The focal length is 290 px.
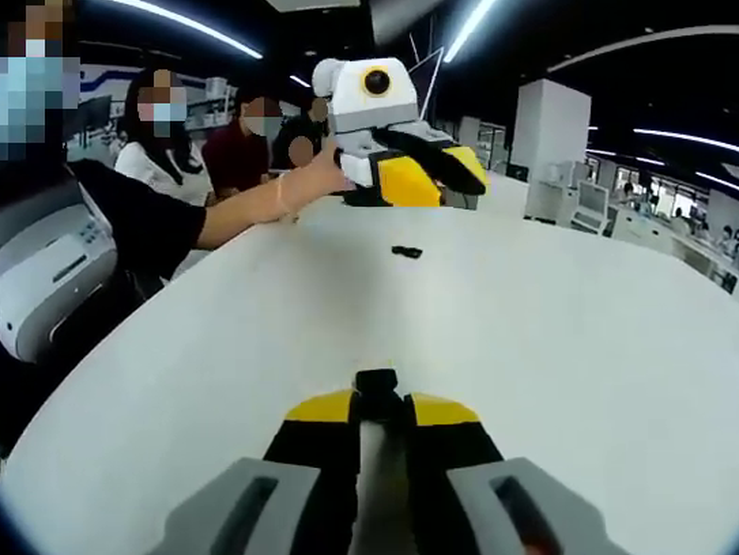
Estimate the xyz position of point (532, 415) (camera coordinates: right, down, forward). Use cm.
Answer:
(8.1, 7.1, 11.5)

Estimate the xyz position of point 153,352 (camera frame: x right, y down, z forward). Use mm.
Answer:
(-134, 47, 135)

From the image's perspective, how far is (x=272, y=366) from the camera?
14.3cm

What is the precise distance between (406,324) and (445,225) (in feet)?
0.917

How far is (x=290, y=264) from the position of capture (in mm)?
261

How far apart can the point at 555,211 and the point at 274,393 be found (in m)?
4.524

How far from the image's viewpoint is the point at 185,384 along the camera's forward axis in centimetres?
12.1

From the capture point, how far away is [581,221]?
2.537 metres

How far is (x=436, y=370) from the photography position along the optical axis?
14.9 cm

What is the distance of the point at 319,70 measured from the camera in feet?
0.707

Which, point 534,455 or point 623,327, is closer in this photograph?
point 534,455

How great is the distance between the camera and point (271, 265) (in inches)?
10.09

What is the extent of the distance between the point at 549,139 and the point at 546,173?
1.898 ft

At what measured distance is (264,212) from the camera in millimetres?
369

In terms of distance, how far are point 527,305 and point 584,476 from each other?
160 millimetres

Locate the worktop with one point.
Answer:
(606,354)

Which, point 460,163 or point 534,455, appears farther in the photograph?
point 460,163

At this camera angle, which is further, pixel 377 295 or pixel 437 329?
pixel 377 295
